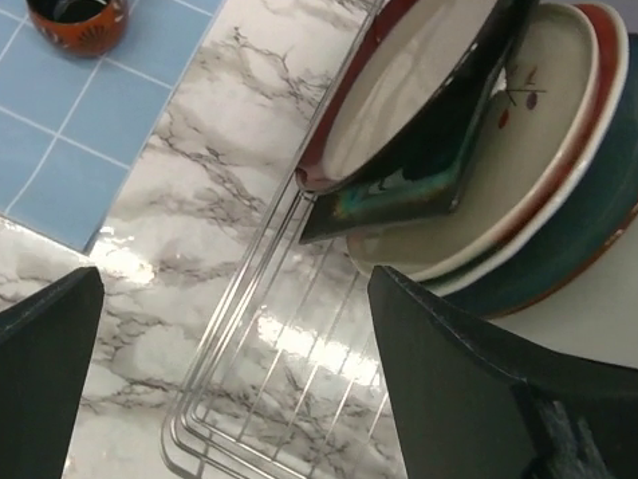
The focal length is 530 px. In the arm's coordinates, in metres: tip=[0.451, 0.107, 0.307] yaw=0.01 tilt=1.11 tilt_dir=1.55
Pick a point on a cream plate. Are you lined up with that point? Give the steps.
Cream plate: pixel (526, 141)
Spot straight below the gripper: (223, 319)
Offset right in the picture: about 0.163 m
Offset up in the picture: about 0.087 m
Picture right, in the arm's axes = (cos(yaw), sin(yaw)) = (cos(0.01), sin(0.01)) = (1.000, 0.010)
Picture up, in the arm's axes = (-sin(yaw), cos(yaw)) = (-0.010, 1.000)
Move = offset right * picture right + offset up * picture up = 0.163 * (1.000, 0.010) + 0.087 * (-0.010, 1.000) = (0.162, 0.089) m
Goal = tip + move = (0.451, 0.107) + (0.162, 0.089) = (0.613, 0.196) m
Distance to move = sqrt(0.162^2 + 0.089^2) = 0.185 m
Lined up (within 0.02 m)? 0.185 >= 0.02, so no
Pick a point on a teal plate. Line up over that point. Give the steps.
Teal plate: pixel (630, 161)
Spot straight below the gripper: (223, 319)
Offset right in the picture: about 0.194 m
Offset up in the picture: about 0.065 m
Picture right, in the arm's axes = (cos(yaw), sin(yaw)) = (cos(0.01), sin(0.01)) = (1.000, 0.010)
Picture up, in the arm's axes = (-sin(yaw), cos(yaw)) = (-0.010, 1.000)
Move = offset right * picture right + offset up * picture up = 0.194 * (1.000, 0.010) + 0.065 * (-0.010, 1.000) = (0.193, 0.067) m
Goal = tip + move = (0.451, 0.107) + (0.193, 0.067) = (0.644, 0.174) m
Distance to move = sqrt(0.193^2 + 0.067^2) = 0.204 m
Lined up already (within 0.02 m)? 0.204 >= 0.02, so no
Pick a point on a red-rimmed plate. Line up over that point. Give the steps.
Red-rimmed plate: pixel (433, 36)
Spot straight below the gripper: (223, 319)
Offset right in the picture: about 0.136 m
Offset up in the picture: about 0.175 m
Picture right, in the arm's axes = (cos(yaw), sin(yaw)) = (cos(0.01), sin(0.01)) = (1.000, 0.010)
Picture up, in the arm's axes = (-sin(yaw), cos(yaw)) = (-0.010, 1.000)
Move = offset right * picture right + offset up * picture up = 0.136 * (1.000, 0.010) + 0.175 * (-0.010, 1.000) = (0.134, 0.176) m
Goal = tip + move = (0.451, 0.107) + (0.134, 0.176) = (0.585, 0.283) m
Distance to move = sqrt(0.134^2 + 0.176^2) = 0.221 m
Lined up already (within 0.02 m)? 0.221 >= 0.02, so no
